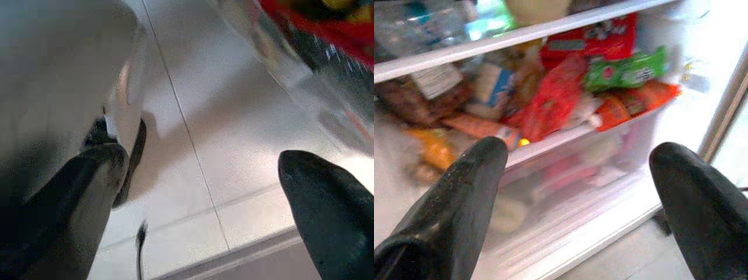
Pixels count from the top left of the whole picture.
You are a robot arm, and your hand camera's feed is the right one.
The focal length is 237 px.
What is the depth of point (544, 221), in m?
0.606
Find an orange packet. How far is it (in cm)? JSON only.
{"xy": [633, 102], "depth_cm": 51.0}
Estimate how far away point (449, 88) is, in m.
0.402
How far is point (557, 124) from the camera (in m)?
0.468
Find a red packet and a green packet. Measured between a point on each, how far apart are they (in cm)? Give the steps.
Red packet: pixel (549, 105), depth ≈ 45.4 cm
Green packet: pixel (625, 67), depth ≈ 47.8 cm
Offset across the image ≈ 17.1 cm
Depth offset = 47.8 - 45.4 = 2.4 cm
Distance = sqrt(offset across the image^2 + depth offset^2) = sqrt(17.1^2 + 2.4^2) = 17.3 cm
